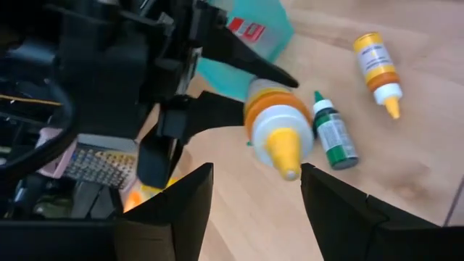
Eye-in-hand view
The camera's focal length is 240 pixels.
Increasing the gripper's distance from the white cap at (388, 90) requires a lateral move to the left.
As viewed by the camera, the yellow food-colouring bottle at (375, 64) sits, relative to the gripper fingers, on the right.
